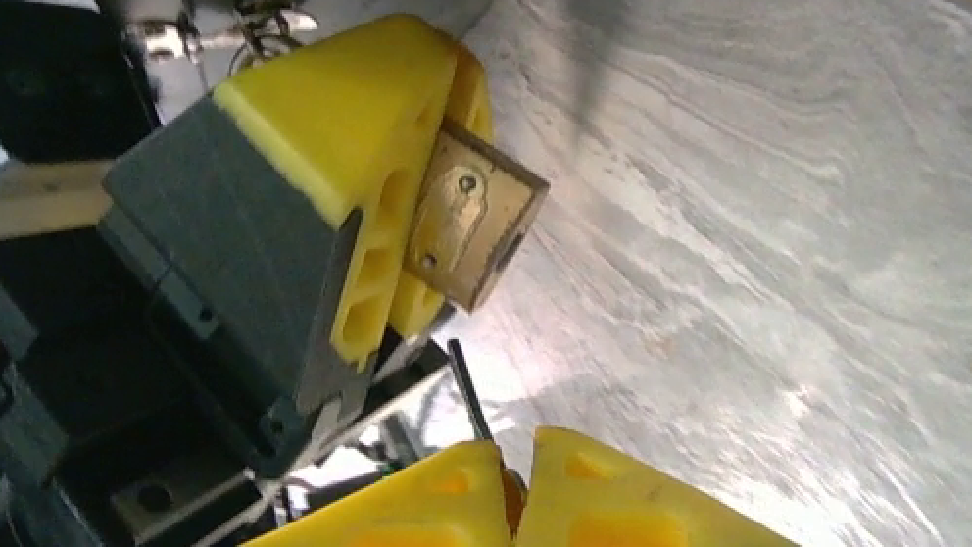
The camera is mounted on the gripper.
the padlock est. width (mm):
21
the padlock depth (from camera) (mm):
142
